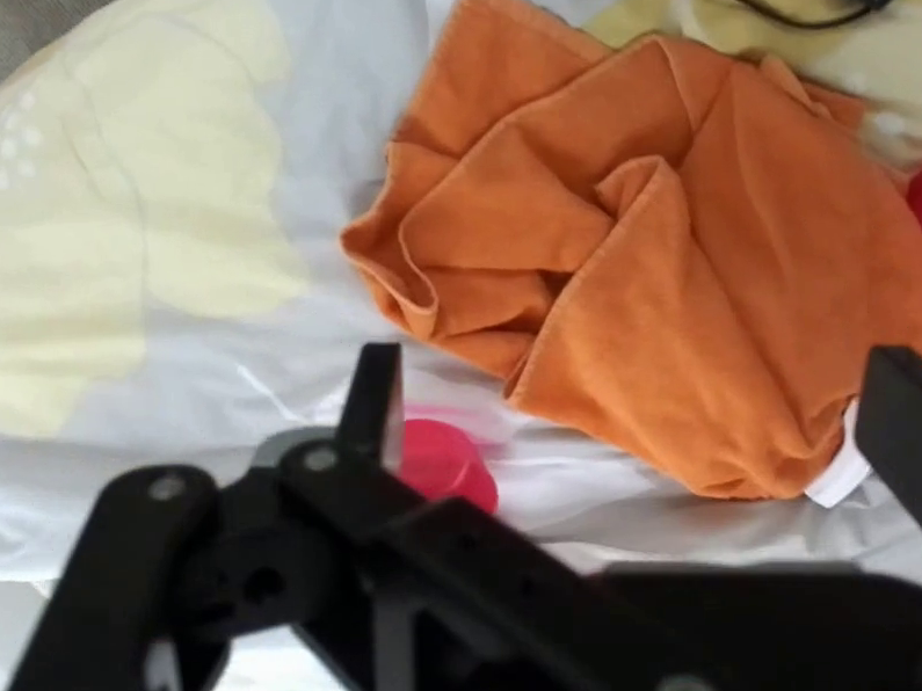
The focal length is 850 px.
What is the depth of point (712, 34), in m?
0.552
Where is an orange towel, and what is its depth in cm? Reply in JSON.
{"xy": [683, 247], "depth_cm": 55.1}
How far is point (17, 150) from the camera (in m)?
0.566
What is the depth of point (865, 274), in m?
0.549
